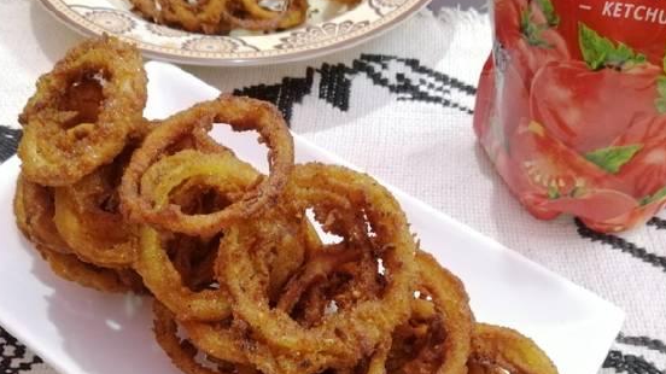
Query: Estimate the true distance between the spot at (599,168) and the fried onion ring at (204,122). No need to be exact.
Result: Estimated: 18 cm.
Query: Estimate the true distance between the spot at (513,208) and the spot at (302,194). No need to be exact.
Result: Estimated: 16 cm.
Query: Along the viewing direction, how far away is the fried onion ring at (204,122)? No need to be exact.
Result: Roughly 40 cm.
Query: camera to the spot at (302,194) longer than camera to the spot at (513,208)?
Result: No.
